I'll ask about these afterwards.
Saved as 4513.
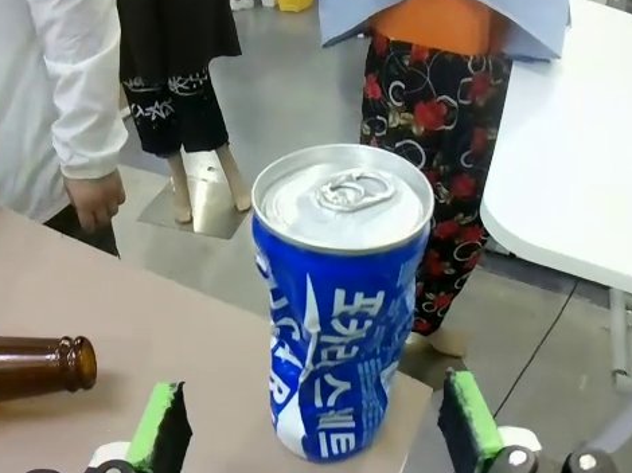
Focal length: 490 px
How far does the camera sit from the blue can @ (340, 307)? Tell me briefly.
Estimated at 0.13 m.
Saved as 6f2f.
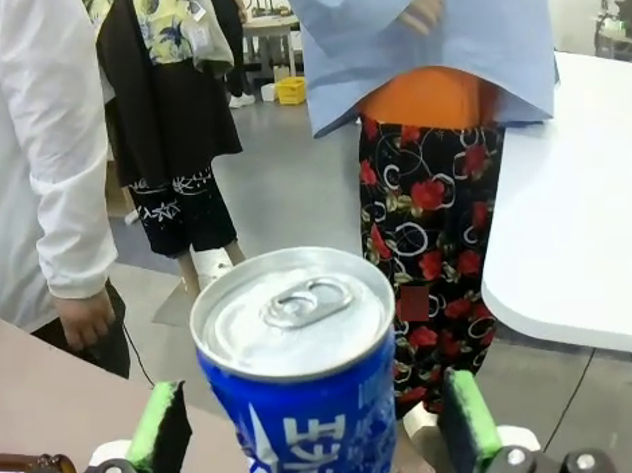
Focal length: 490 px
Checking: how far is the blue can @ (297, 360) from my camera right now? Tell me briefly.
Looks like 0.11 m.
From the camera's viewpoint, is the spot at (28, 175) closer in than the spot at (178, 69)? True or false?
true
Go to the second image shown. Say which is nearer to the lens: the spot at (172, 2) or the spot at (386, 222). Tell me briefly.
The spot at (386, 222) is in front.
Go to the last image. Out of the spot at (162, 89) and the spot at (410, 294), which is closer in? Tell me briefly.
It's the spot at (410, 294).
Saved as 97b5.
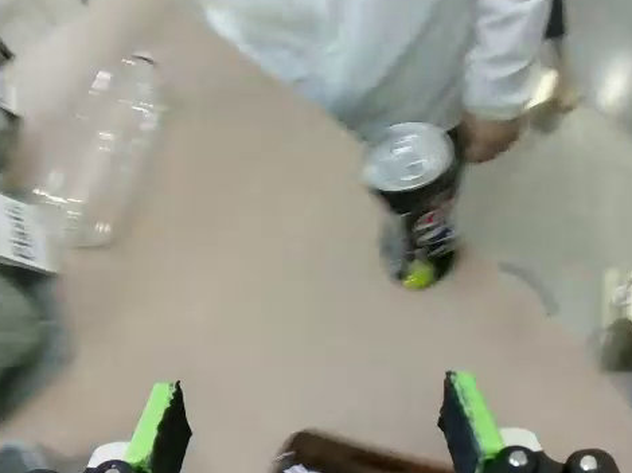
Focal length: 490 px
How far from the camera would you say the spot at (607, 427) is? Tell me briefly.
Around 0.25 m.
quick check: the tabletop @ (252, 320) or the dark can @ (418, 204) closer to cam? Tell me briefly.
The dark can sits closer.
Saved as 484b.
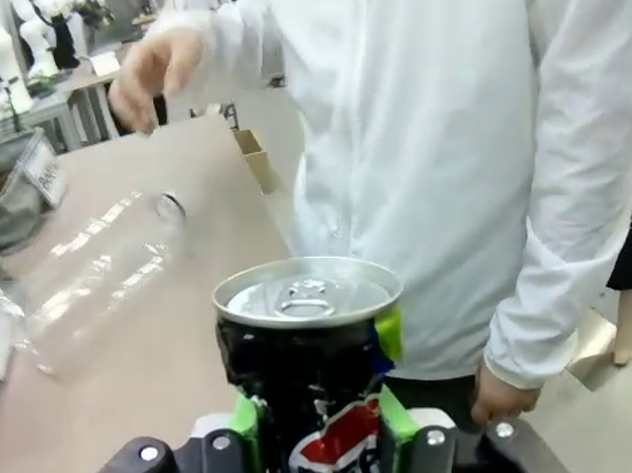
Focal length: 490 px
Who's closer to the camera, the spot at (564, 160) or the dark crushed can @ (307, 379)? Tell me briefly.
The dark crushed can @ (307, 379) is in front.
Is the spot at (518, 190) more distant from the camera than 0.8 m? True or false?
false
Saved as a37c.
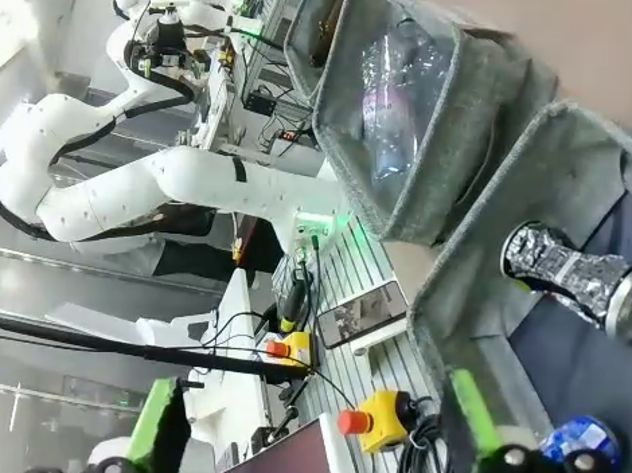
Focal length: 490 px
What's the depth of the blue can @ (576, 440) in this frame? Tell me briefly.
0.26 m, roughly.
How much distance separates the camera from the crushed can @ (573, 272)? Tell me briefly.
0.29 m, roughly.
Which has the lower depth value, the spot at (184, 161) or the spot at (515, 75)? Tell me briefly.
I'd say the spot at (515, 75).
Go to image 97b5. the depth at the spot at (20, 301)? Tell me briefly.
0.35 m, roughly.
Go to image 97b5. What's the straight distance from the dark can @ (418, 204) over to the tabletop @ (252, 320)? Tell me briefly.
Approximately 0.16 m.
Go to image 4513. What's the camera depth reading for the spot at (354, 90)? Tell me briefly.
It's 2.59 m away.
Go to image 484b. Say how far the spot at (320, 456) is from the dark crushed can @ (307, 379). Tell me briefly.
The distance is about 0.02 m.
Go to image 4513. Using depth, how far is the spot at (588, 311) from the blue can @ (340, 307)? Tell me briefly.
Roughly 1.54 m in a straight line.
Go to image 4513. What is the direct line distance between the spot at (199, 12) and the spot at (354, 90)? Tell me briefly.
About 1.42 m.
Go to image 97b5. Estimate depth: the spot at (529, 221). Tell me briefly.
Close to 1.29 m.
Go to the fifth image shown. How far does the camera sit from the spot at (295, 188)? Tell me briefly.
It's roughly 1.04 m from the lens.
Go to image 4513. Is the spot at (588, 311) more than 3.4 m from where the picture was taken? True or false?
false
